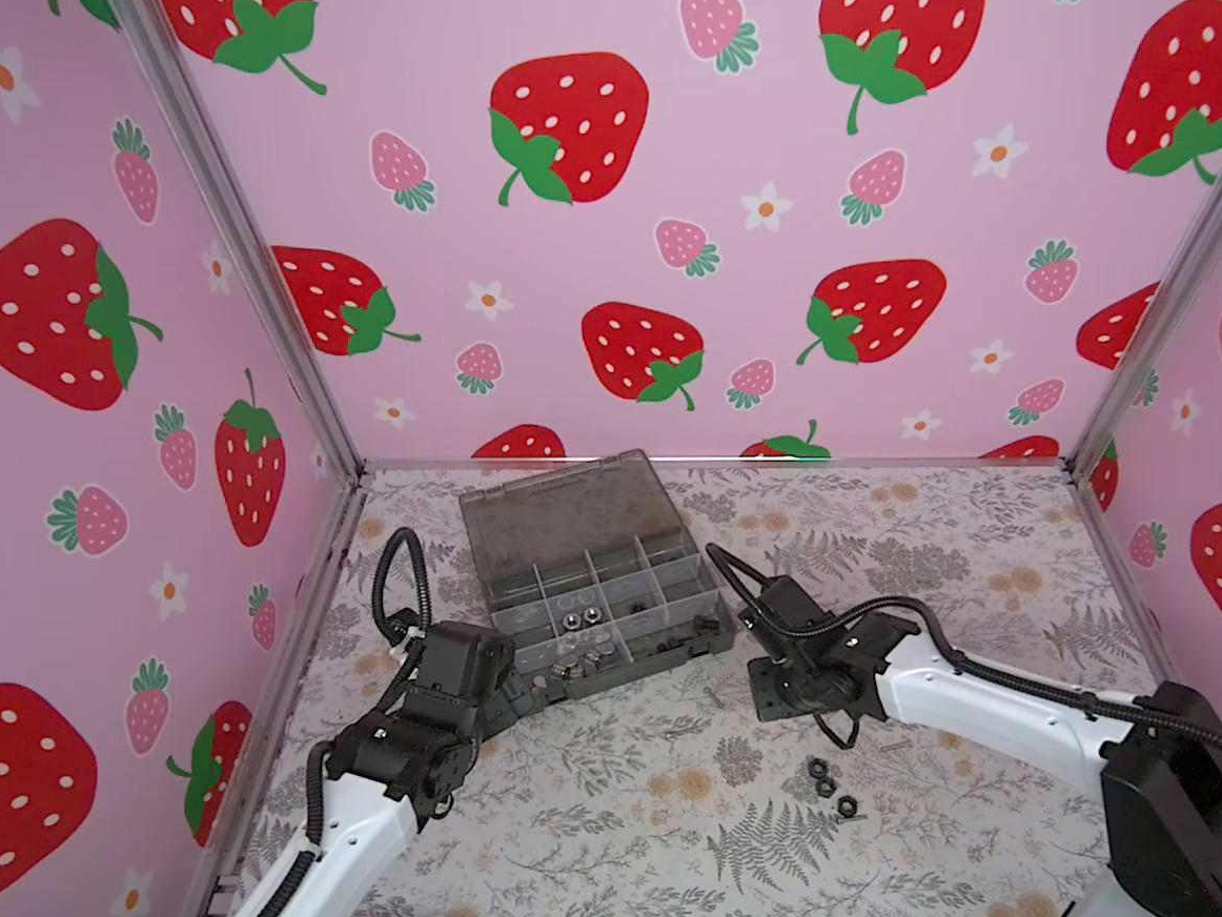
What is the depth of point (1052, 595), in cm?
108.2
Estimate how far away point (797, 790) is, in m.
0.90
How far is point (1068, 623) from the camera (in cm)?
105.1
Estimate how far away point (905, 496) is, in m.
1.20
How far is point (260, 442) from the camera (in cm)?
102.9
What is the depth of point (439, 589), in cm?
108.4
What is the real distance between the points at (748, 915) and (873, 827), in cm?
17.4
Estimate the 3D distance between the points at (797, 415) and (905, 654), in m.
0.65
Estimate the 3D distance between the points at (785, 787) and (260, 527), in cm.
75.9
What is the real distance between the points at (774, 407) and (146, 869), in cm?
97.3
